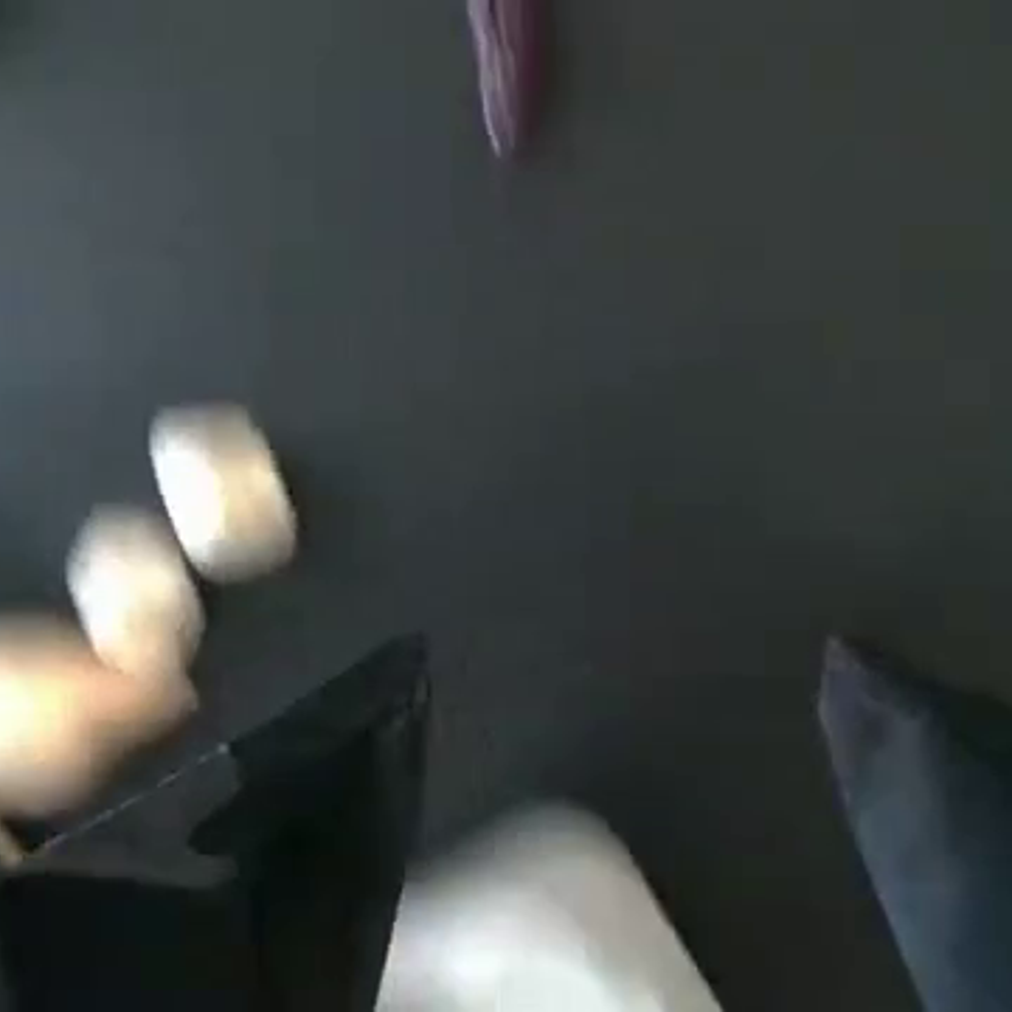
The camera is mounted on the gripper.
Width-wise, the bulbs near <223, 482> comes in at 3.7cm.
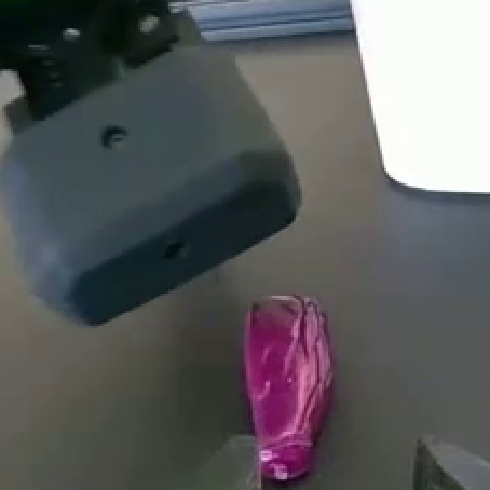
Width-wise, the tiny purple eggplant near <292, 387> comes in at 2.0cm.
